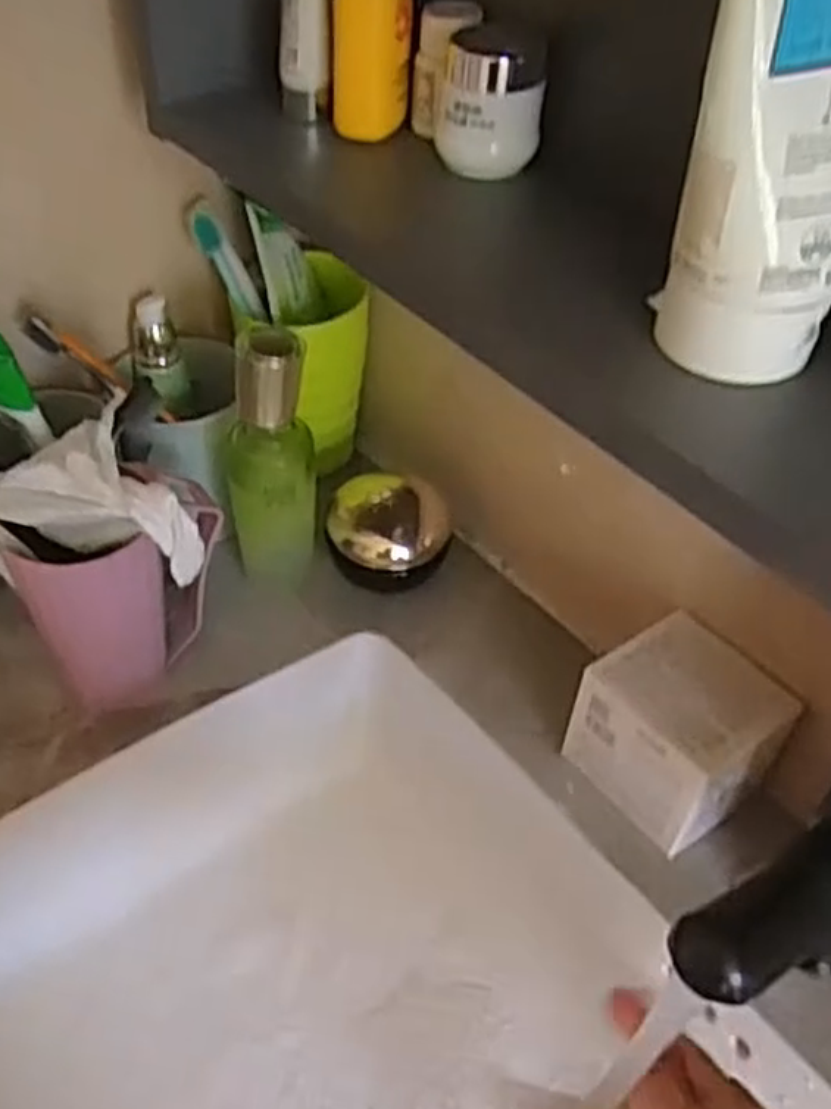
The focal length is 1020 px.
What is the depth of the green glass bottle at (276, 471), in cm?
54.3
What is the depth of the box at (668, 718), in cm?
47.0
